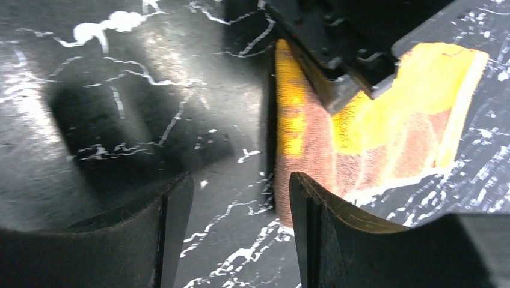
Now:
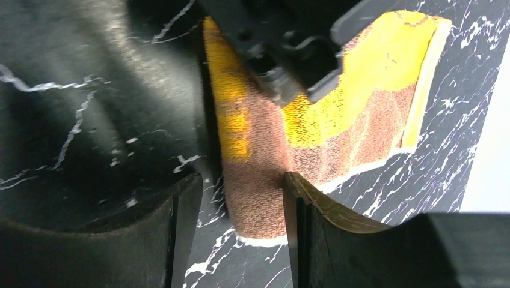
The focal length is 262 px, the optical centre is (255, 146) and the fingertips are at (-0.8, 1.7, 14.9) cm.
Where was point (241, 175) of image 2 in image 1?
[291, 169]
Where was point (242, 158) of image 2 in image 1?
[295, 154]
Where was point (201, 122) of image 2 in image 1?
[264, 122]
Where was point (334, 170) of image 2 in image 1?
[370, 180]
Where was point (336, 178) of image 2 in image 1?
[371, 188]
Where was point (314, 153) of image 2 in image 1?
[354, 161]
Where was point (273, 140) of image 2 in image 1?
[323, 141]
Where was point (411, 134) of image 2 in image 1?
[445, 156]
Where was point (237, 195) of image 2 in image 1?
[286, 188]
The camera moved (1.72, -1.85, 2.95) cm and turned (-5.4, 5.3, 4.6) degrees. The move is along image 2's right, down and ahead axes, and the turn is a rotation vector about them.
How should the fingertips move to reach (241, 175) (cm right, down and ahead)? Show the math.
Match in image 1: (291, 169)
Lens distortion: small
With the camera's turn undone = (291, 169) rotated by (5.4, -5.3, -4.6) degrees = (267, 142)
Shift in y = 142 - 175 = -33 px
Pixels from centre = 142 - 146 = -4 px
Depth = (focal length * move down - pixels from centre * move ahead) / shift = (262 * (-1.85) - (-4) * 2.95) / (-33) = (-484.7 - (-11.8)) / (-33) = -472.9 / (-33) = 14.3 cm
Right of the camera = (x - centre x) * depth / focal length = (241 - 255) * 14.3 / 262 = -0.8 cm
Down from the camera = (y - centre y) * depth / focal length = (175 - 146) * 14.3 / 262 = 1.6 cm
From the fingertips = (right, down, depth) - fingertips = (-0.8, 1.6, 14.3) - (-0.8, 1.7, 14.9) = (0.0, -0.1, -0.6) cm
Would the fingertips close on that exact spot? yes
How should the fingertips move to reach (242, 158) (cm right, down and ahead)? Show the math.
Match in image 1: (295, 154)
Lens distortion: small
With the camera's turn undone = (295, 154) rotated by (5.4, -5.3, -4.6) degrees = (270, 127)
Shift in y = 127 - 158 = -31 px
Pixels from centre = 127 - 146 = -19 px
Depth = (focal length * move down - pixels from centre * move ahead) / shift = (262 * (-1.85) - (-19) * 2.95) / (-31) = (-484.7 - (-56.05)) / (-31) = -428.65 / (-31) = 13.8 cm
Right of the camera = (x - centre x) * depth / focal length = (242 - 255) * 13.8 / 262 = -0.7 cm
Down from the camera = (y - centre y) * depth / focal length = (158 - 146) * 13.8 / 262 = 0.6 cm
From the fingertips = (right, down, depth) - fingertips = (-0.7, 0.6, 13.8) - (-0.8, 1.7, 14.9) = (0.1, -1.1, -1.1) cm
Would the fingertips close on that exact spot? maybe
